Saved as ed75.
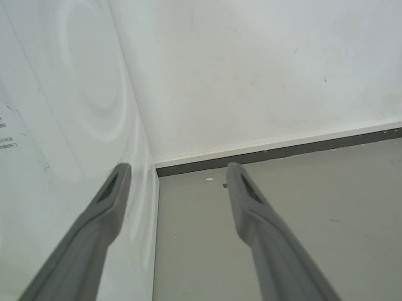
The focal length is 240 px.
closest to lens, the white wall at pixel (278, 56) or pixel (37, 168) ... Pixel (37, 168).
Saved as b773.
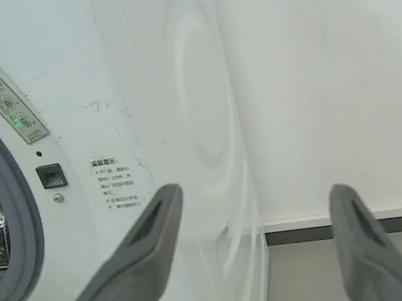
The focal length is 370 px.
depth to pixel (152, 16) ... 374 mm.
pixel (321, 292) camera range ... 741 mm.
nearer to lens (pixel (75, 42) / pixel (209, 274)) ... Pixel (75, 42).
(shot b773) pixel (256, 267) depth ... 713 mm.
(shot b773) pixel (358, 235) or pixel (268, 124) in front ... Pixel (358, 235).
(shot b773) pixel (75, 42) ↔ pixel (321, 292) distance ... 685 mm.
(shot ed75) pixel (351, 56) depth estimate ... 728 mm.
